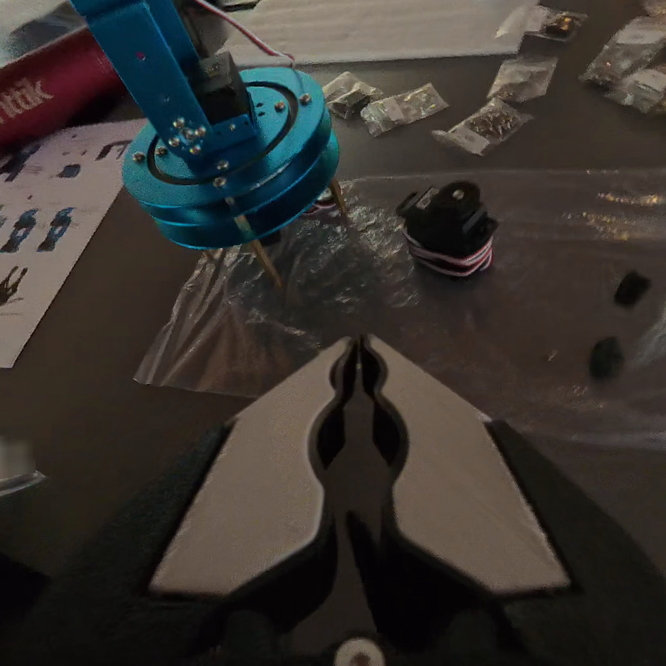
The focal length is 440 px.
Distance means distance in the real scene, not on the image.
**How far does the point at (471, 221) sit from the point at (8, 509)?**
About 11.6 in.

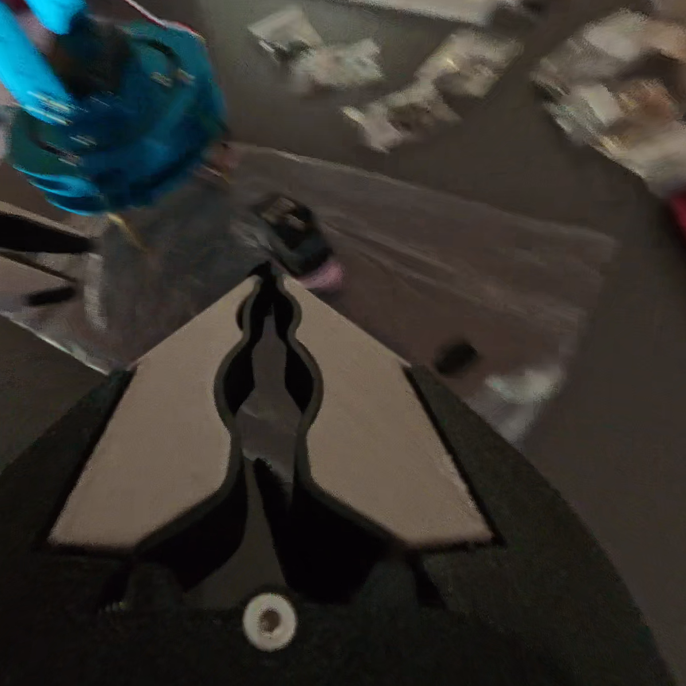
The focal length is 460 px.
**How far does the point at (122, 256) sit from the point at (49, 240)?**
About 5.1 in.

